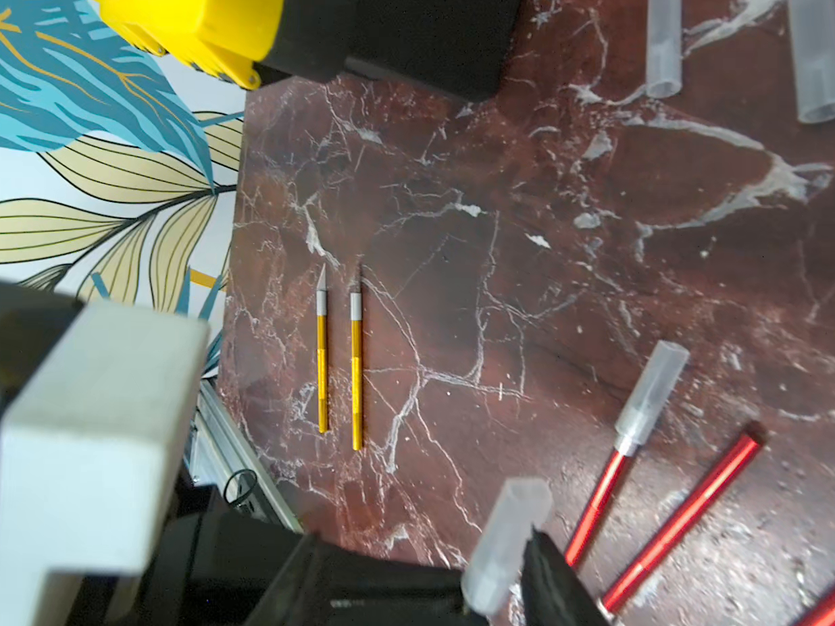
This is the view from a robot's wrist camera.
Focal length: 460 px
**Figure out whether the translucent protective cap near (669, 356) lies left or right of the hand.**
right

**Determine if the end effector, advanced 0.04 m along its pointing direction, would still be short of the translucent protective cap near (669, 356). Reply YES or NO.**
YES

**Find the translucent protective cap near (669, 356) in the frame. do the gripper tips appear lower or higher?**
lower

